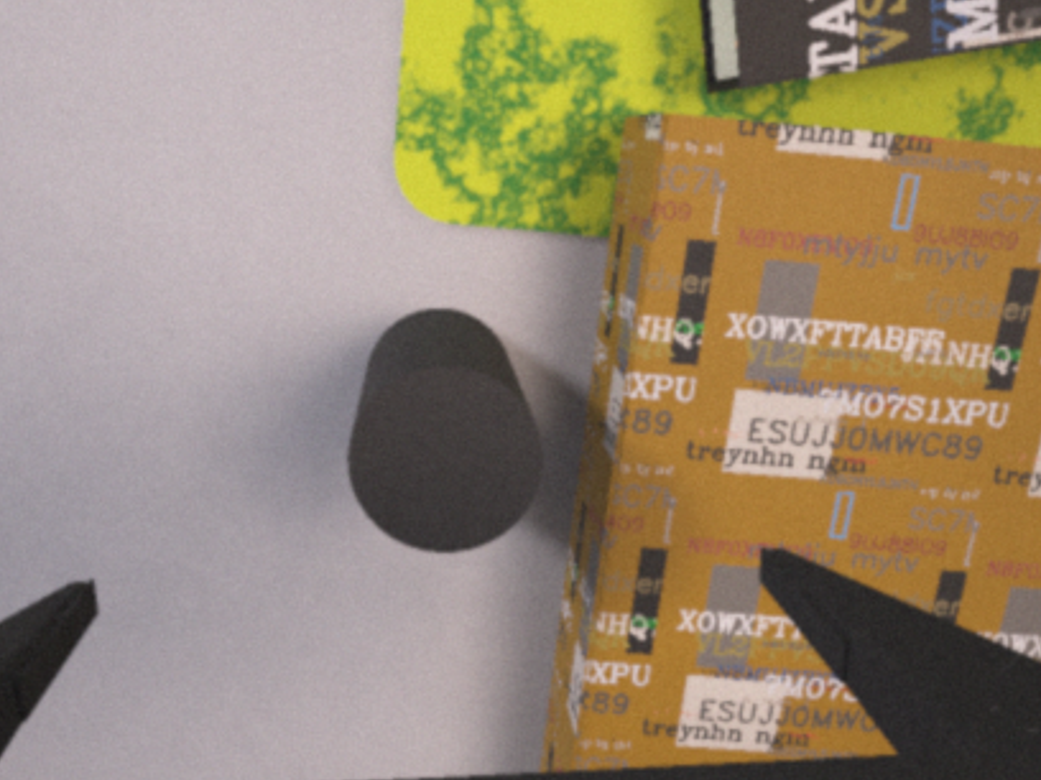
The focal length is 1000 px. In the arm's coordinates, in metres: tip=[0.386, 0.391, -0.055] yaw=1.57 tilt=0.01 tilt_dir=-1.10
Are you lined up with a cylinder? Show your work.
Cylinder: at (442, 434)
Where the gripper would land: (427, 504)
Gap right in the image ≈ 0.003 m
Gap up in the image ≈ 0.012 m
Image right, in the arm's axes = (cos(yaw), sin(yaw)) = (cos(1.57), sin(1.57)) = (0.001, 1.000)
Image up, in the arm's axes = (-sin(yaw), cos(yaw)) = (-1.000, 0.001)
Move = gap right × image right + gap up × image up = 0.003 × (0.001, 1.000) + 0.012 × (-1.000, 0.001) = (-0.012, 0.003) m
Goal = tip + move = (0.386, 0.391) + (-0.012, 0.003) = (0.374, 0.394) m
Distance to move = √((-0.012)² + 0.003²) = 0.012 m
Lined up (within 0.02 m)? 0.012 < 0.02, so yes
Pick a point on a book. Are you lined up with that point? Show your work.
Book: at (886, 419)
Where the gripper would land: (427, 504)
Gap right in the image ≈ 0.088 m
Gap up in the image ≈ 0.005 m
Image right, in the arm's axes = (cos(yaw), sin(yaw)) = (cos(1.57), sin(1.57)) = (0.001, 1.000)
Image up, in the arm's axes = (-sin(yaw), cos(yaw)) = (-1.000, 0.001)
Move = gap right × image right + gap up × image up = 0.088 × (0.001, 1.000) + 0.005 × (-1.000, 0.001) = (-0.005, 0.088) m
Goal = tip + move = (0.386, 0.391) + (-0.005, 0.088) = (0.381, 0.479) m
Distance to move = √((-0.005)² + 0.088²) = 0.088 m
Lined up (within 0.02 m)? 0.088 ≥ 0.02, so no
